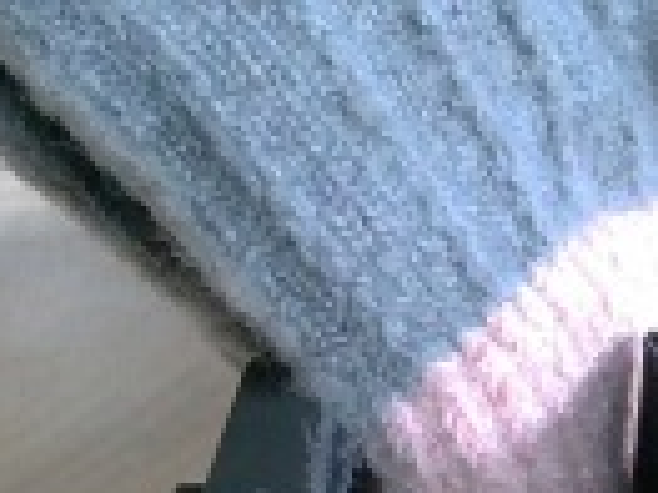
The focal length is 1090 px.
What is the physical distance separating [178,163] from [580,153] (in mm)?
38

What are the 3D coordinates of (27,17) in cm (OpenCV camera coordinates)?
(-2.1, -1.6, 8.1)

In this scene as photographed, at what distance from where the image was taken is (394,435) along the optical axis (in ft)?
0.28

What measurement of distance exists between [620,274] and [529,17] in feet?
0.08

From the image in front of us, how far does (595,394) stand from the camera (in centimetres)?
9.3

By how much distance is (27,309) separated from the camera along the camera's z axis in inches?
8.10

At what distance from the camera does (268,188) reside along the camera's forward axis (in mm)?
84

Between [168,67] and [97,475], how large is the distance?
130mm

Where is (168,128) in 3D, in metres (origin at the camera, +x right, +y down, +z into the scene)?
(-0.012, -0.008, 0.083)

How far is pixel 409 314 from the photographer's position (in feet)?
0.28

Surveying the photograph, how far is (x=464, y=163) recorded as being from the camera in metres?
0.09

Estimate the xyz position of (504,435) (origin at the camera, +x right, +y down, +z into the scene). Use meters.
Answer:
(0.014, 0.015, 0.087)

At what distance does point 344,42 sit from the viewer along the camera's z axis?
0.09 m

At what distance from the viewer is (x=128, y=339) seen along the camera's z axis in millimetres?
215

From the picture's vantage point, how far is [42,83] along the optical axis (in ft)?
0.27

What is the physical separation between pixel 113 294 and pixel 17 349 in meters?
0.02
